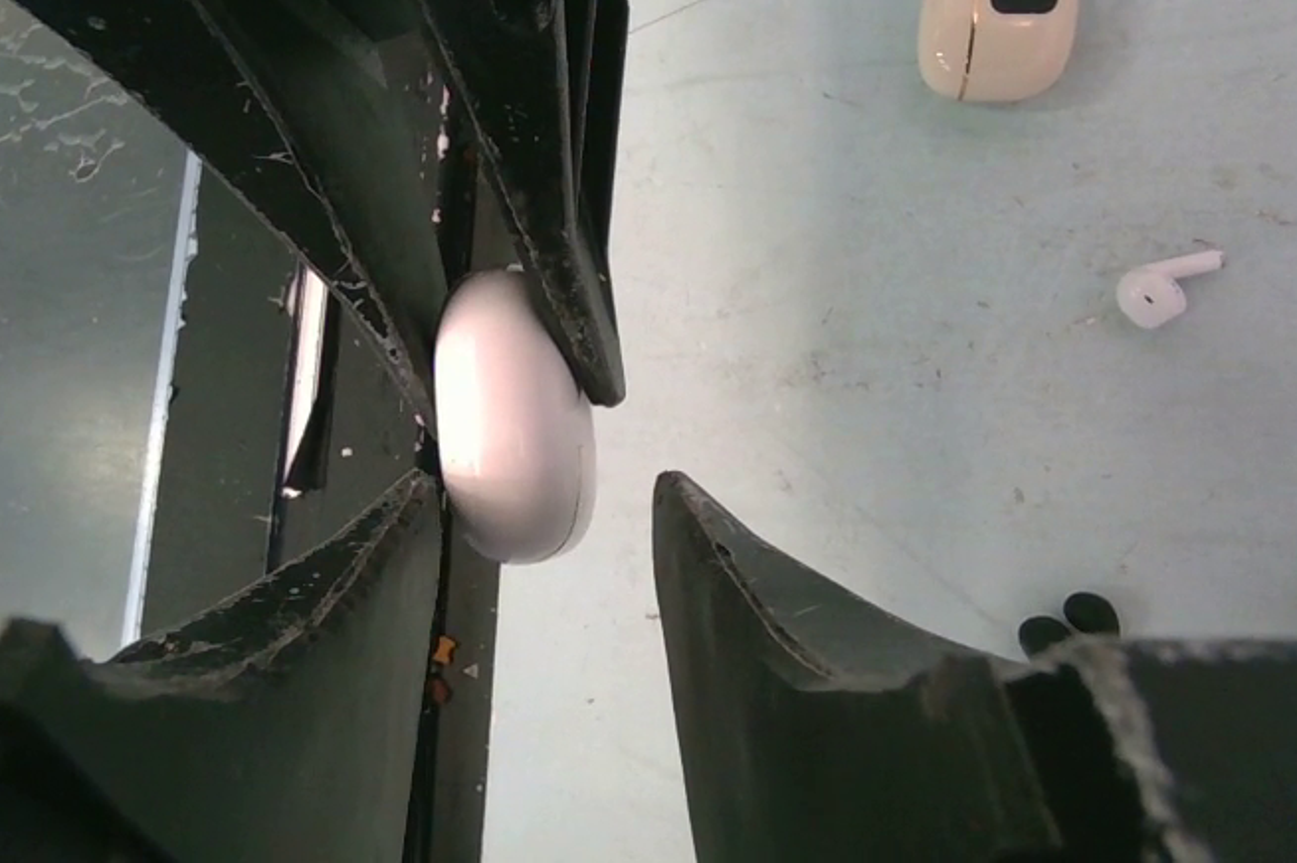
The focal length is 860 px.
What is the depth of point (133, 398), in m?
0.367
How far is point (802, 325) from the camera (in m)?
0.287
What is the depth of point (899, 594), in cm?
26.2
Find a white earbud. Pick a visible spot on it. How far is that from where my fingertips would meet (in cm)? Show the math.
Where the fingertips would meet: at (541, 492), depth ≈ 14.9 cm
White earbud: at (1147, 289), depth ≈ 24.5 cm
Ahead = object depth − fingertip depth = 24.5 − 14.9 = 9.6 cm
Right of the fingertips ≈ 17.5 cm
Down from the fingertips ≈ -4.7 cm
Total distance = √(ahead² + right² + down²) = √(9.6² + 17.5² + (-4.7)²) = 20.5 cm
